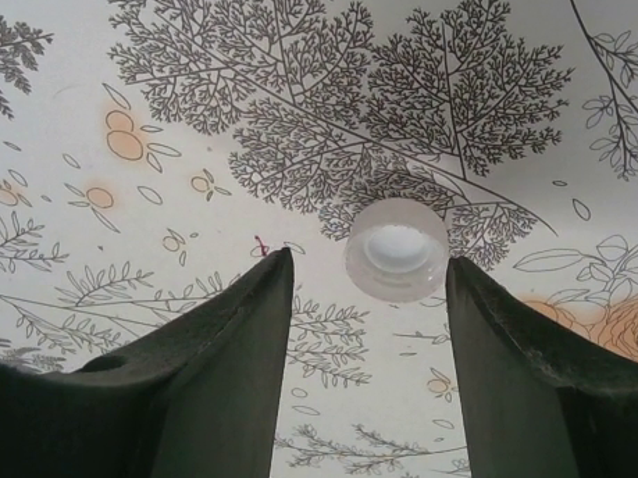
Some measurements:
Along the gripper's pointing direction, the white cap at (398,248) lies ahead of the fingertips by 1 cm.
